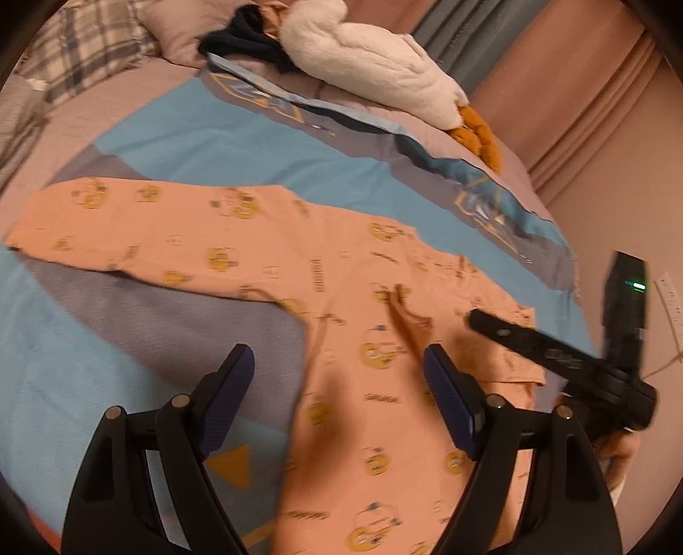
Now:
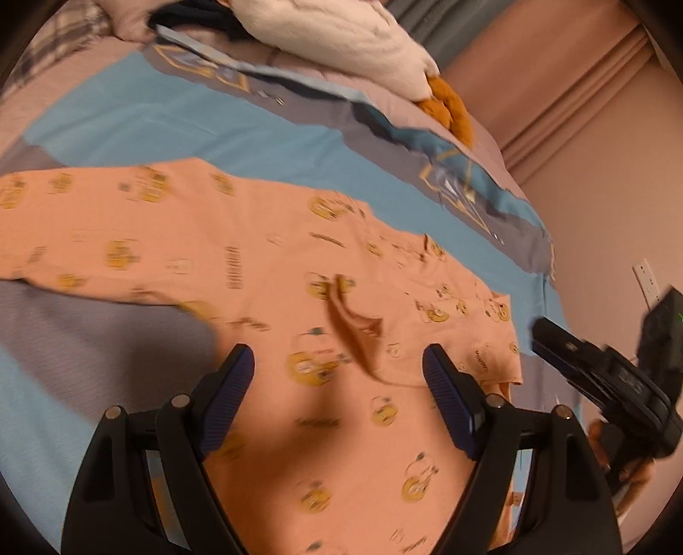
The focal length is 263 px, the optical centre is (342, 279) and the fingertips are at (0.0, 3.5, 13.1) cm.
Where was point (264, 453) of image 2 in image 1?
[339, 420]
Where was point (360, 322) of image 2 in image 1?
[414, 321]
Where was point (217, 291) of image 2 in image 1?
[306, 292]
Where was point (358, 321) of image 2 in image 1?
[417, 319]
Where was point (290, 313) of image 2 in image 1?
[361, 312]
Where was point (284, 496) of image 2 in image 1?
[352, 459]
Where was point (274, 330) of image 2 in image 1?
[349, 325]
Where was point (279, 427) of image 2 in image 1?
[353, 400]
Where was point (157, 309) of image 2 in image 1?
[257, 304]
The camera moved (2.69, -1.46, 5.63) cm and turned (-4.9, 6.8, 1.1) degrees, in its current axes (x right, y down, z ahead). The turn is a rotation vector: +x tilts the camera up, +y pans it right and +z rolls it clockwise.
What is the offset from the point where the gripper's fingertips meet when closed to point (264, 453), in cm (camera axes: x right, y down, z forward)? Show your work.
In image 1: (339, 420)
Lens distortion: too large to triangulate
Depth ≈ 13.0 cm
Right of the camera ≈ -4.8 cm
Down from the camera ≈ 10.6 cm
From the fingertips = (right, down, depth) - fingertips = (-4.8, 10.6, 13.0) - (0.0, 3.5, 13.1) = (-4.8, 7.1, -0.1) cm
Between the fingers? no
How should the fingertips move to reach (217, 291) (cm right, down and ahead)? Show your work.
In image 1: (306, 292)
Lens distortion: too large to triangulate
Depth ≈ 16.5 cm
Right of the camera ≈ -8.5 cm
Down from the camera ≈ 0.8 cm
From the fingertips = (right, down, depth) - fingertips = (-8.5, 0.8, 16.5) - (0.0, 3.5, 13.1) = (-8.5, -2.7, 3.4) cm
Between the fingers? no
